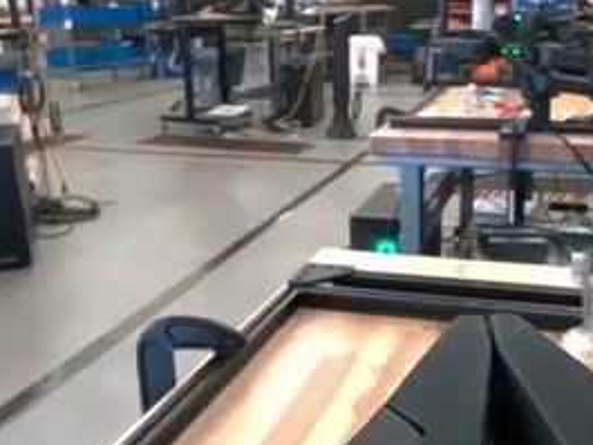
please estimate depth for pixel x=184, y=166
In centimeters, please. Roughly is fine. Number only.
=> 531
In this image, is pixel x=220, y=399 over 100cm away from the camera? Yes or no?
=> No
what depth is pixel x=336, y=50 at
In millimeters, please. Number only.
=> 5528
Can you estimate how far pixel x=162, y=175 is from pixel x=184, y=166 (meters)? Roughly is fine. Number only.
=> 0.20
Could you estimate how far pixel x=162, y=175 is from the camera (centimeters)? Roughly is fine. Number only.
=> 518
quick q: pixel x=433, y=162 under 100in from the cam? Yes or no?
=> Yes
